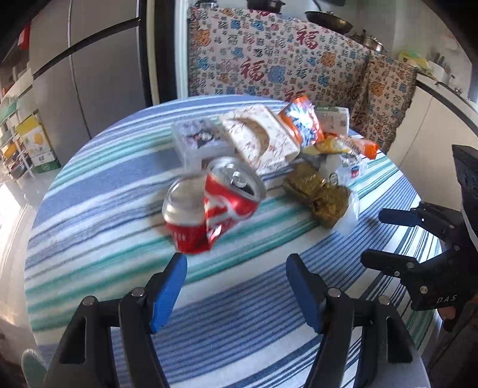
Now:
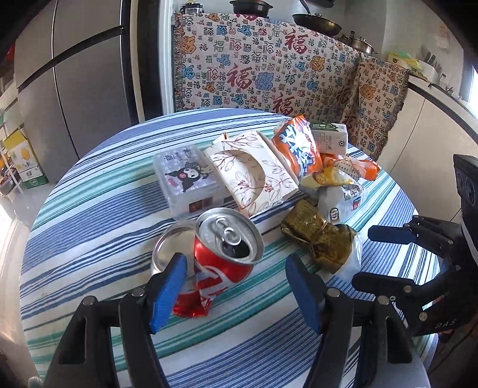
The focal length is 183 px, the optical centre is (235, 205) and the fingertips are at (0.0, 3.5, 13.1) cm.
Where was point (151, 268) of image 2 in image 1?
[162, 211]
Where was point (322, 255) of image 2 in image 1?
[321, 210]
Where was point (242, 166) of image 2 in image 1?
[250, 131]
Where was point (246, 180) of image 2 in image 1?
[253, 142]
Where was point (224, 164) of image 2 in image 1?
[234, 128]
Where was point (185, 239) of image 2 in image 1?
[197, 185]
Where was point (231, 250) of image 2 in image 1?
[238, 188]
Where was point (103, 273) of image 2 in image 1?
[116, 218]
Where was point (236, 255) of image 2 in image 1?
[242, 190]
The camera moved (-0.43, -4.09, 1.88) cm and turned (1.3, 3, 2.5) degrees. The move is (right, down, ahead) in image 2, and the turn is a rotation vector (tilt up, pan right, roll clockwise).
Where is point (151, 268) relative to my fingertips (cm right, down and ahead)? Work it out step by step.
In image 1: (162, 211)
Lens distortion: too large to triangulate
Depth ≈ 13.3 cm
Right of the camera ≈ -6.9 cm
Down from the camera ≈ 5.2 cm
From the fingertips = (right, down, depth) - fingertips = (-6.9, 5.2, 13.3) - (0.0, 3.5, 13.1) = (-6.9, 1.7, 0.2) cm
Between the fingers? no
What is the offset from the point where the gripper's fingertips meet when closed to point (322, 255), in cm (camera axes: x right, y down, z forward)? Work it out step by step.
In image 1: (321, 210)
Lens distortion: too large to triangulate
Depth ≈ 14.6 cm
Right of the camera ≈ 7.8 cm
Down from the camera ≈ 4.5 cm
From the fingertips = (right, down, depth) - fingertips = (7.8, 4.5, 14.6) - (0.0, 3.5, 13.1) = (7.8, 1.0, 1.5) cm
Between the fingers? no
